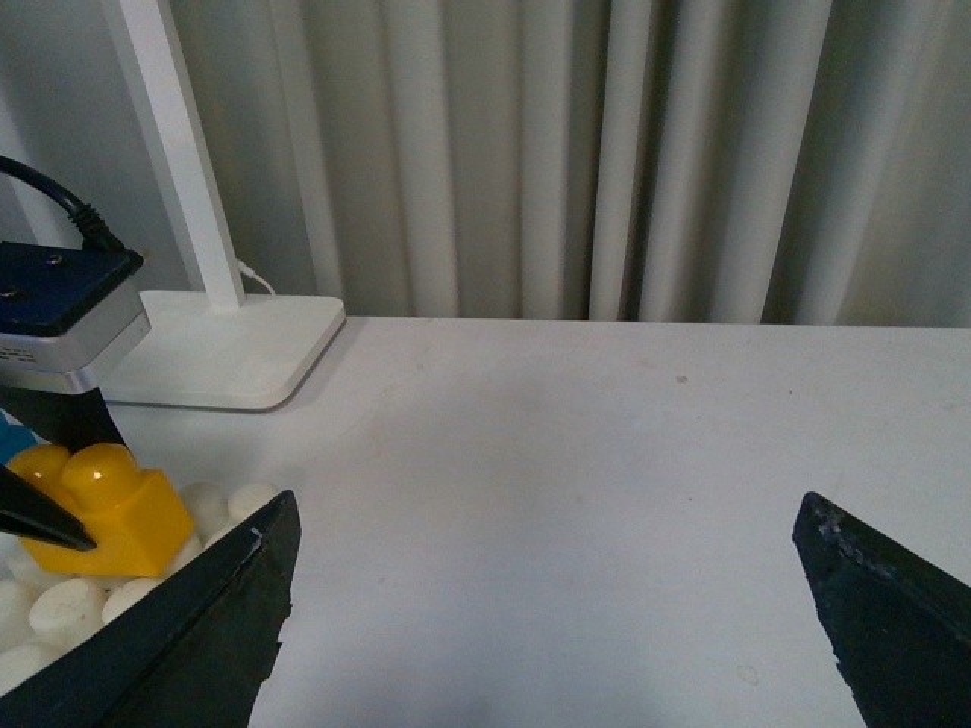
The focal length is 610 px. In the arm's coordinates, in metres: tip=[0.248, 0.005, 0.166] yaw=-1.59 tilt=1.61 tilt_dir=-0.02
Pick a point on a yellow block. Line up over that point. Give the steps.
Yellow block: at (99, 508)
Where the gripper would land: below the picture
Gap right in the picture ≈ -0.165 m
Gap up in the picture ≈ 0.105 m
Picture right, in the arm's axes = (cos(yaw), sin(yaw)) = (cos(-1.59), sin(-1.59)) = (-0.019, -1.000)
Picture up, in the arm's axes = (-sin(yaw), cos(yaw)) = (1.000, -0.019)
Move = gap right × picture right + gap up × picture up = -0.165 × (-0.019, -1.000) + 0.105 × (1.000, -0.019) = (0.108, 0.163) m
New position = tip + move = (0.248, 0.005) + (0.108, 0.163) = (0.356, 0.168) m
Length of the move = √(0.108² + 0.163²) = 0.196 m
Lined up before the move (within 0.02 m)? 0.196 ≥ 0.02, so no
